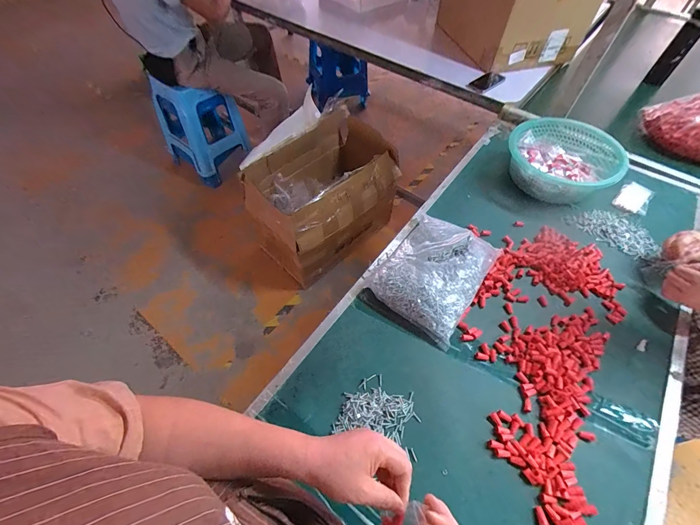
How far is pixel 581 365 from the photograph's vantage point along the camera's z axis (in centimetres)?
60.5

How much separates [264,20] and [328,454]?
201.2cm

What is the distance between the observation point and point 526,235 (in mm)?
786

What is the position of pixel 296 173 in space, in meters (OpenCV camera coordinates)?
(-0.266, -0.442, 1.607)

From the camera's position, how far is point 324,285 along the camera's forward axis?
1.56 meters

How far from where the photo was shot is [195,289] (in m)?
1.61

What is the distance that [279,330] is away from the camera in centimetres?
143.6

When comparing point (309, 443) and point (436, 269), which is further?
point (436, 269)

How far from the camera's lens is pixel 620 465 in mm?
520

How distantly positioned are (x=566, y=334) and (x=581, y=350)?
3.7 cm

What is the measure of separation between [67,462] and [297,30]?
176.7 centimetres

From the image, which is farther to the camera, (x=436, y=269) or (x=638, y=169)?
(x=638, y=169)

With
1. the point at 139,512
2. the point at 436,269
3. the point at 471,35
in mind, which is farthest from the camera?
the point at 471,35

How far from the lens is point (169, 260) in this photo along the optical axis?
167.4cm

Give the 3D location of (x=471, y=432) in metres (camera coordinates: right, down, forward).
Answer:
(0.207, 0.291, 0.551)

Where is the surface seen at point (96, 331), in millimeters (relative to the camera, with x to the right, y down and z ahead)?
(-1130, 309, 1439)

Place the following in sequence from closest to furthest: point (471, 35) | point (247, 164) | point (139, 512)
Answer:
1. point (139, 512)
2. point (247, 164)
3. point (471, 35)

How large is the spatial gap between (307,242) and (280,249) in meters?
0.17

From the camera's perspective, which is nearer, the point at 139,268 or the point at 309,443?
the point at 309,443

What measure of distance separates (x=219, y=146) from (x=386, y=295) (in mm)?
1656

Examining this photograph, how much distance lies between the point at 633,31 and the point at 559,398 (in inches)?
84.96

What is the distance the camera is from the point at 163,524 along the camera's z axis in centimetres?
20.1

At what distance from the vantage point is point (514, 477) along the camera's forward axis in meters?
0.51
